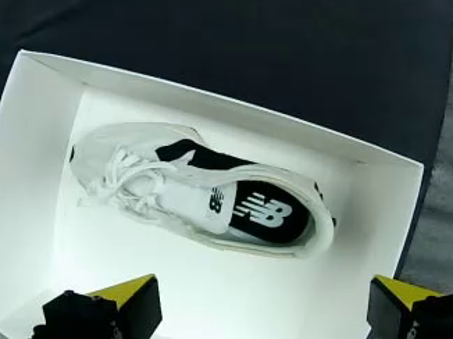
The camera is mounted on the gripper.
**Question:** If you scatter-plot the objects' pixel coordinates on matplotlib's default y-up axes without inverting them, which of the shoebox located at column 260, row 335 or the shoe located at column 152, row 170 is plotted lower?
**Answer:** the shoe

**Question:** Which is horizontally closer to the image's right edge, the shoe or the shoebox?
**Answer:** the shoebox

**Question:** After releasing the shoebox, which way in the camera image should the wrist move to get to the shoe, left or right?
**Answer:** left

